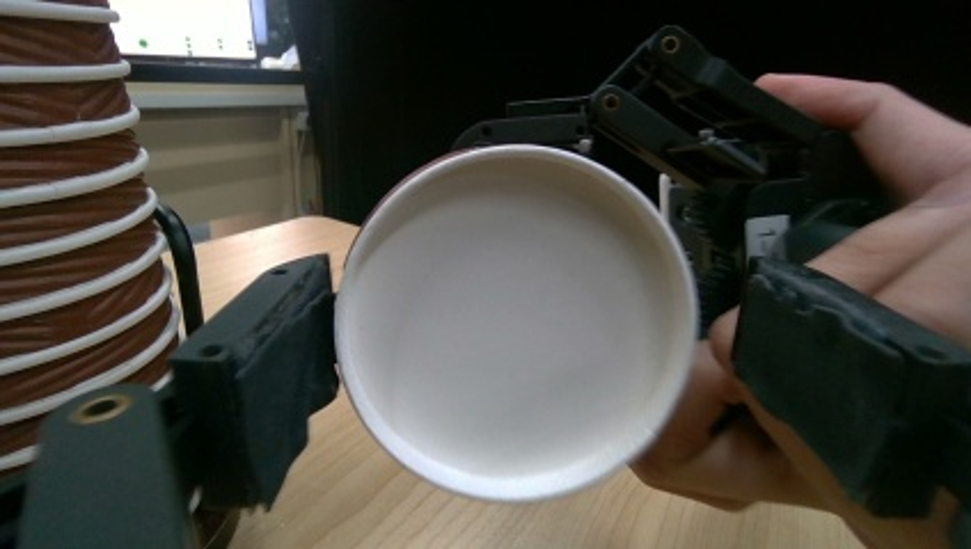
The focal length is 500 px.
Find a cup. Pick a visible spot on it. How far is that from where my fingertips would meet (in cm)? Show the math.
Where the fingertips would meet: at (529, 283), depth: about 11.2 cm
Cup: at (514, 321), depth: about 9.2 cm
Forward = object depth - fingertip depth = 9.2 - 11.2 = -2.0 cm
Right of the fingertips: about -0.5 cm
Down from the fingertips: about 0.7 cm
Distance = sqrt(forward^2 + right^2 + down^2) = sqrt((-2.0)^2 + (-0.5)^2 + 0.7^2) = 2.2 cm
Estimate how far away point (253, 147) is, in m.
1.65
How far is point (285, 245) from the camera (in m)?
0.52
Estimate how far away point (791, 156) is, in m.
0.14
